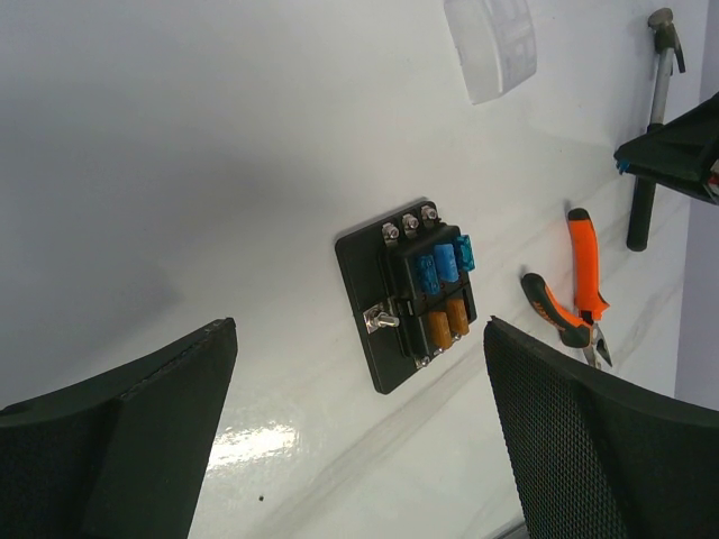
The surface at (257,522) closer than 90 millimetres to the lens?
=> no
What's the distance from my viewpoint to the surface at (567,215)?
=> 35.3 centimetres
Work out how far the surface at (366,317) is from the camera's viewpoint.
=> 21.5 centimetres
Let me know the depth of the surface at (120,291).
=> 14.9 centimetres
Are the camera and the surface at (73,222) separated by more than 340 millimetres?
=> no
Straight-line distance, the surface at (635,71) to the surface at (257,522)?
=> 50.5 centimetres
